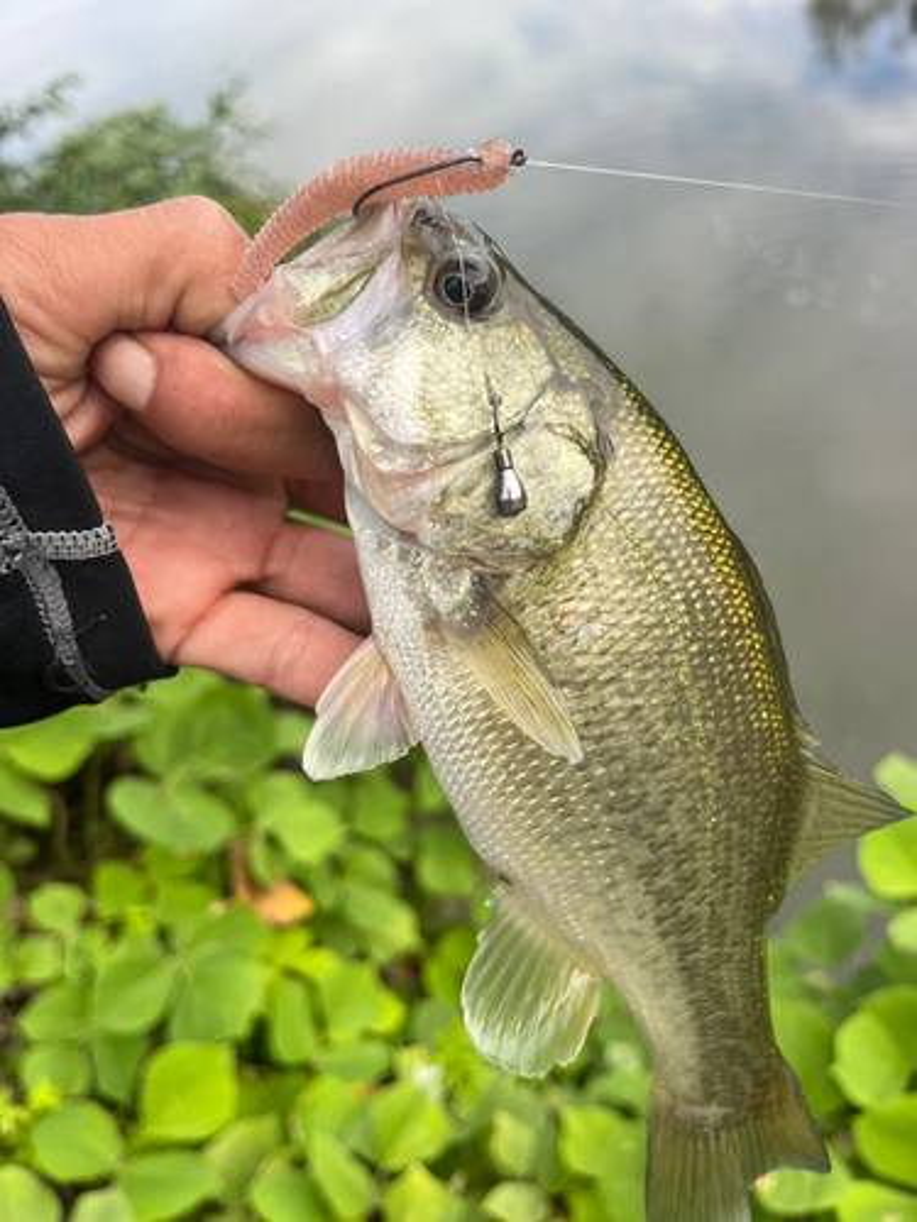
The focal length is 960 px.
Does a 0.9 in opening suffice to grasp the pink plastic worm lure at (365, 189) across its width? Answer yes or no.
Yes.
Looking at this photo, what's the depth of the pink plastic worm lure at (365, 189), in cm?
Maybe 23.1 cm.
